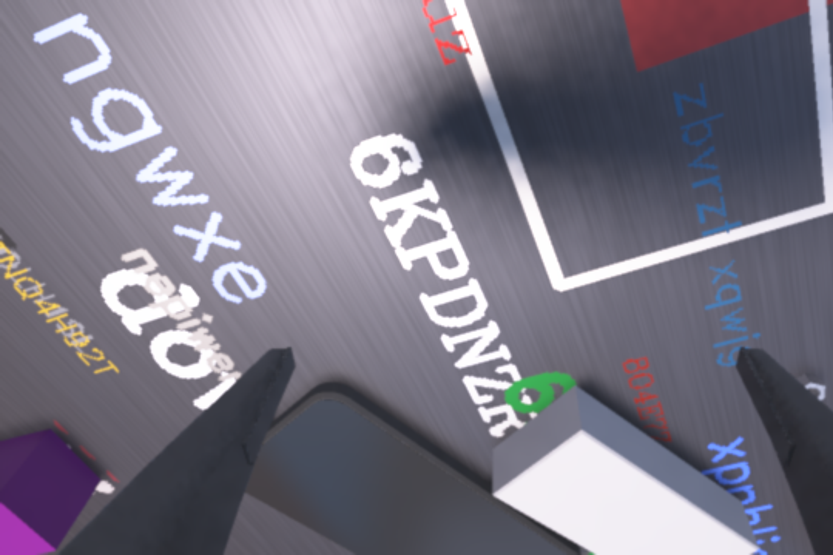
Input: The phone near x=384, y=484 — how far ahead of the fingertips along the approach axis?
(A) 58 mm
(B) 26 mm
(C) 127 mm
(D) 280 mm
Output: A
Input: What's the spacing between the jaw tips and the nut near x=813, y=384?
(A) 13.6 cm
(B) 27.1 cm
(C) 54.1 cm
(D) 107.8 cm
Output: A
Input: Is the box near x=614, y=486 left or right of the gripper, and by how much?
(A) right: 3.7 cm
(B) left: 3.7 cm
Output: A
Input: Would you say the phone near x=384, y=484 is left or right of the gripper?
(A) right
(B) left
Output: B
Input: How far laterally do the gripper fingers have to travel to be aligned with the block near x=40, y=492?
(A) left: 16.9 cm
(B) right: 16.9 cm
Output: A
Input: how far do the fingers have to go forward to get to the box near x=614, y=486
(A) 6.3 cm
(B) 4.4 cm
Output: B
